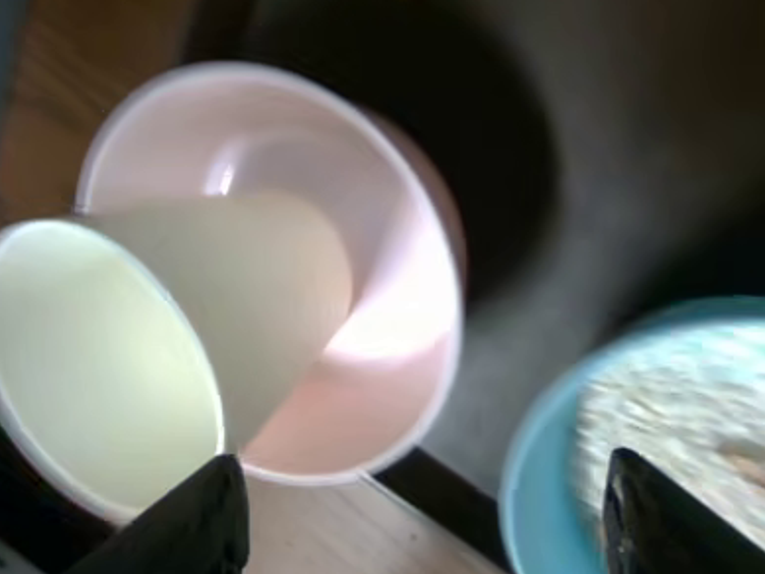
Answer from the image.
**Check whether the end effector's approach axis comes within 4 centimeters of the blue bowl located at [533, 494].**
No

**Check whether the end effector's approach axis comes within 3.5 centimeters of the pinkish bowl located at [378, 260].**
Yes

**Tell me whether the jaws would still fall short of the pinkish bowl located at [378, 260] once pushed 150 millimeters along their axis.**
No

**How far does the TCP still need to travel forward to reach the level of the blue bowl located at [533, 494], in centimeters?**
6.8

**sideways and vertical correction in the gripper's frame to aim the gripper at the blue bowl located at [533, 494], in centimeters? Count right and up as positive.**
(3.4, -6.1)

